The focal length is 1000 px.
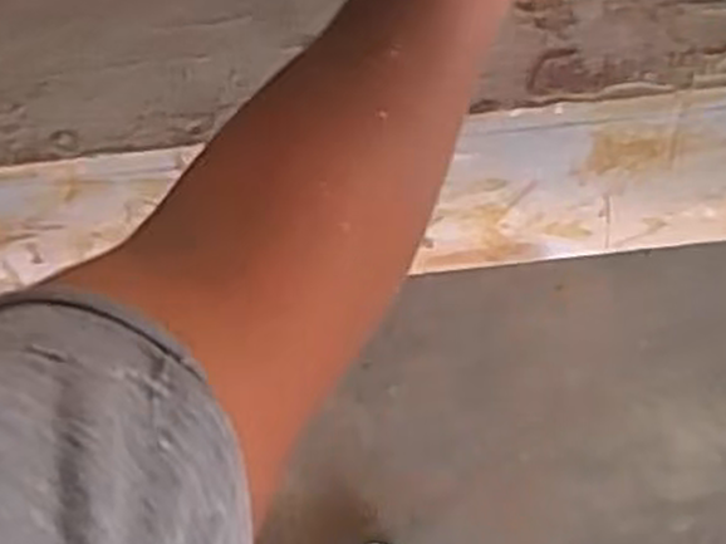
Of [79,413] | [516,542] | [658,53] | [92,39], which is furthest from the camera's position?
[516,542]

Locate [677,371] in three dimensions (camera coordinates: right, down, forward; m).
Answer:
(0.401, 0.126, 1.241)

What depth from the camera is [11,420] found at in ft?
0.70

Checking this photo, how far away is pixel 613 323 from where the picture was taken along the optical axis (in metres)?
1.27

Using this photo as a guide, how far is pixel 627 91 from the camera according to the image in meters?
0.49

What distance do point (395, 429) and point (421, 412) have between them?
4.0 cm

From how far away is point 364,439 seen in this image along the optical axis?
1273mm

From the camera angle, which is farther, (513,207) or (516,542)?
(516,542)

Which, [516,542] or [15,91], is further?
[516,542]

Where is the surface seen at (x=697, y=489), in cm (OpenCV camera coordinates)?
(41.5, 26.9, 119.6)

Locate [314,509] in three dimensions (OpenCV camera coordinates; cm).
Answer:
(-5.9, 29.3, 123.7)

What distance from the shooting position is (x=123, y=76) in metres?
0.53

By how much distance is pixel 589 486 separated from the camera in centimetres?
121.4

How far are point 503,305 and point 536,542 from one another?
0.31 meters

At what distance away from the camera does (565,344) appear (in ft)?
4.19

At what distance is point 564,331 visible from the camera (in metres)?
1.28

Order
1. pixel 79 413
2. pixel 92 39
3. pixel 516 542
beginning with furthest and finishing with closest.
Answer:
1. pixel 516 542
2. pixel 92 39
3. pixel 79 413

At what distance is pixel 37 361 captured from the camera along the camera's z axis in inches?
8.91

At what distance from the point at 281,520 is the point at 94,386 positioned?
1.05m

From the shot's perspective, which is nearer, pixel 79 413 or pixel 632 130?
pixel 79 413

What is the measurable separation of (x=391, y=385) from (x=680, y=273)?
40.2cm

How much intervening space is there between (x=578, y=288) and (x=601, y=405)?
0.16 metres

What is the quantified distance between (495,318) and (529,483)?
21.9 cm
